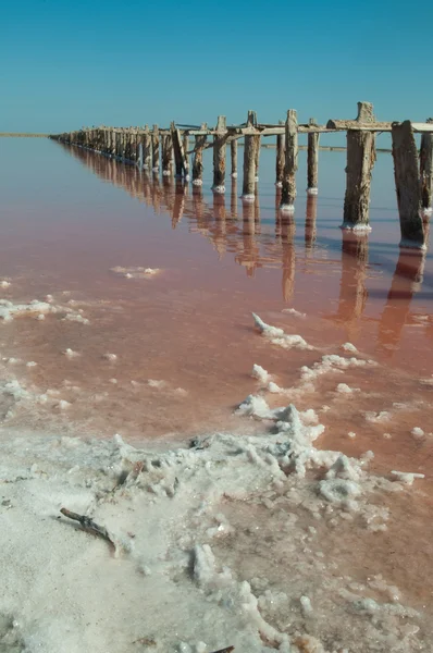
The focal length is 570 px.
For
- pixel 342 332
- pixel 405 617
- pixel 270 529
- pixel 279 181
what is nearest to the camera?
pixel 405 617

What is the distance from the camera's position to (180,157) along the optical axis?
20781 mm

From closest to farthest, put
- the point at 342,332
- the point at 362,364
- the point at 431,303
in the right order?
the point at 362,364
the point at 342,332
the point at 431,303

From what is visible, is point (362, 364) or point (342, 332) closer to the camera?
point (362, 364)

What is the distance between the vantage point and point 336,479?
250cm

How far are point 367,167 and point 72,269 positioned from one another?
5563 millimetres

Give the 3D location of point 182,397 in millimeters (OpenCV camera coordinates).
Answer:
(-202, 421, 3375)

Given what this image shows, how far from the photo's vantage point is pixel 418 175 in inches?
330

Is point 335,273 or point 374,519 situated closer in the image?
point 374,519

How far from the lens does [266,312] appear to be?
17.2ft

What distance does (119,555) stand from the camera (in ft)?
6.41

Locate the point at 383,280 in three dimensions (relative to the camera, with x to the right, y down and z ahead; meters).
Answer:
(1.98, -0.55, 6.78)

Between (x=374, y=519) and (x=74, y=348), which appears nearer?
(x=374, y=519)

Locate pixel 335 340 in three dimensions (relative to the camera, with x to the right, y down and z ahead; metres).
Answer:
(0.95, 0.11, 4.54)

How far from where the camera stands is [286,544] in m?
2.10

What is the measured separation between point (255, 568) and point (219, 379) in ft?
5.87

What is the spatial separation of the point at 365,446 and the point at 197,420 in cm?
88

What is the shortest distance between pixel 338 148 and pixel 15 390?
72.6 metres

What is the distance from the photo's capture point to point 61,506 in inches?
86.4

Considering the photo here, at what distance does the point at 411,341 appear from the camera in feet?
15.0

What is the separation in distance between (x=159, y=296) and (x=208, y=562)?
153 inches

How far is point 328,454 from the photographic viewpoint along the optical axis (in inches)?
106

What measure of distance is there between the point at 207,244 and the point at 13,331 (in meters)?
4.73
